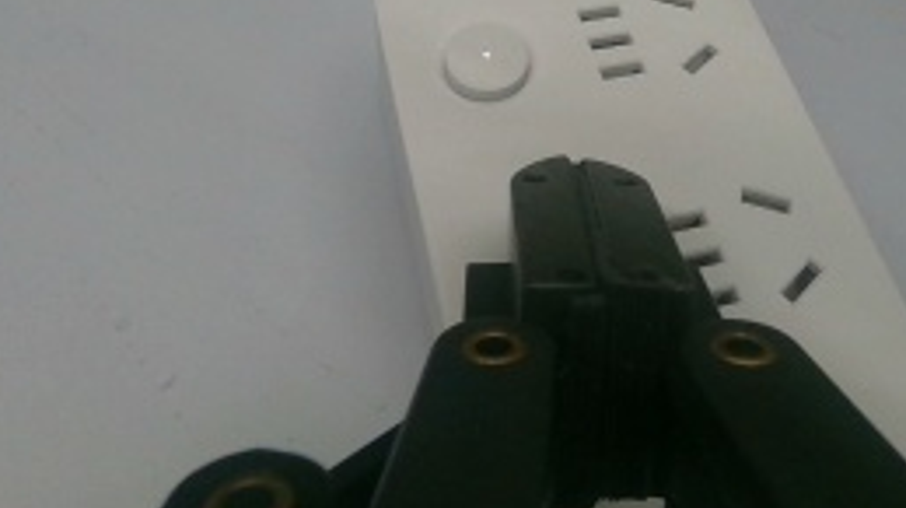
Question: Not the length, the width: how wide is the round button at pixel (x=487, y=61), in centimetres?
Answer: Approximately 1.5 cm.

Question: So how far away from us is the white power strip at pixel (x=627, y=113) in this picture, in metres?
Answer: Approximately 0.126 m.

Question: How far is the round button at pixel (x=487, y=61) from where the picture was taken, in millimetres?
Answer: Approximately 126 mm.

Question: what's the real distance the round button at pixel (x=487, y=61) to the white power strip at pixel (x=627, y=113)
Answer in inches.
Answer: Approximately 1.0 in.

